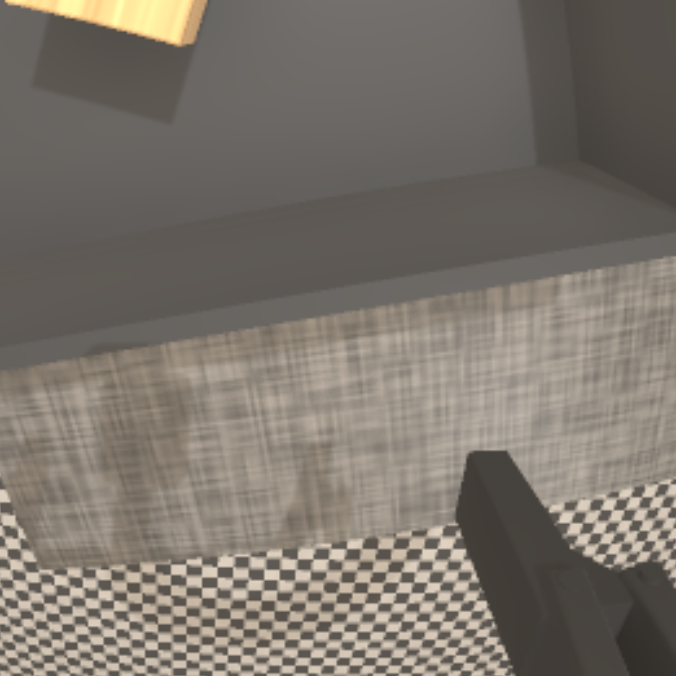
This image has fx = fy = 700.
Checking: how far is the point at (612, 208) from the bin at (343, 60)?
4.0 inches
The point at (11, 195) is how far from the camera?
9.1 inches
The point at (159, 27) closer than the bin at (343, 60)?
yep
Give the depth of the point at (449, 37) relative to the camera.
8.9 inches
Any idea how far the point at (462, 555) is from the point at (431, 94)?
50.3 inches
